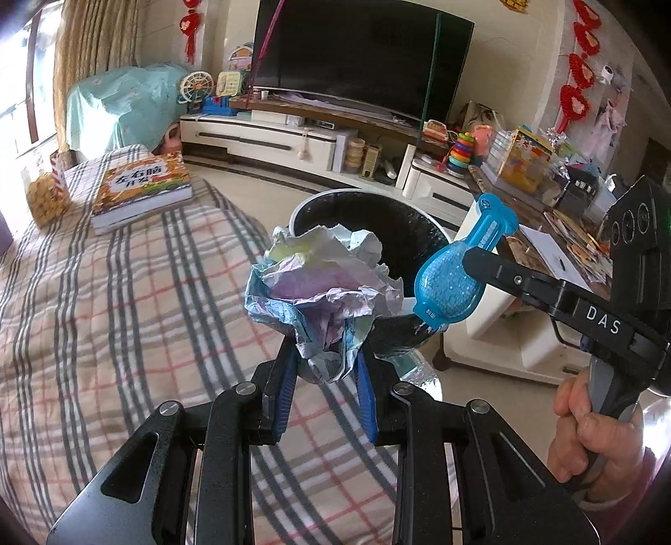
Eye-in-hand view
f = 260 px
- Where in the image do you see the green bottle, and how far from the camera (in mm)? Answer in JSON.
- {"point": null, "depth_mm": null}
- Give a pixel on any bin, and its distance along the optical axis in mm. Answer in JSON.
- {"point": [365, 218], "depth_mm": 370}
- what is distance between the plaid cloth located at (105, 294) and the surface at (324, 91)
In mm, please. Answer in JSON.
- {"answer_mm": 1484}
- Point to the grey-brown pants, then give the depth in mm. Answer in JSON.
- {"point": null, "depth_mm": null}
- Please determine how far apart the surface at (328, 201) and the TV located at (361, 55) are. In mm, please. Answer in JSON.
- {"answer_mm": 1250}
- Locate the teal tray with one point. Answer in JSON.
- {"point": null}
